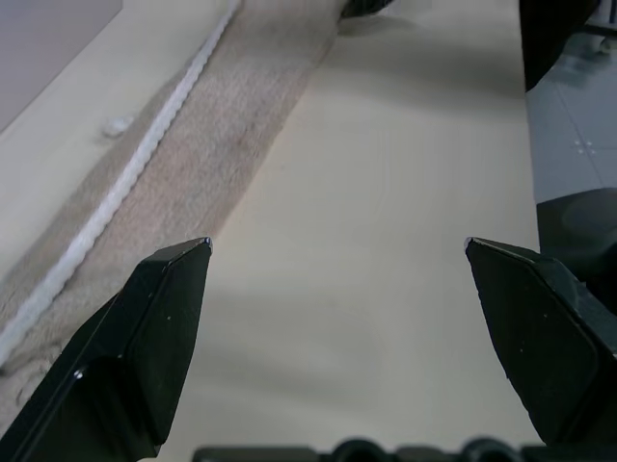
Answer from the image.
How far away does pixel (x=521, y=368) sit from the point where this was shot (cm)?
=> 7.8 cm
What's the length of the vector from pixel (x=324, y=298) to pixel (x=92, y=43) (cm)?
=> 31.7 cm
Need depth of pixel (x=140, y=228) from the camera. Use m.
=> 0.222 m
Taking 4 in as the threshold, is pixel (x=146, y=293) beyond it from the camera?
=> No
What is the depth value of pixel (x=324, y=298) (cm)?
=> 20.7 cm
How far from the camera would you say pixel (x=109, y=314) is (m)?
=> 0.065 m
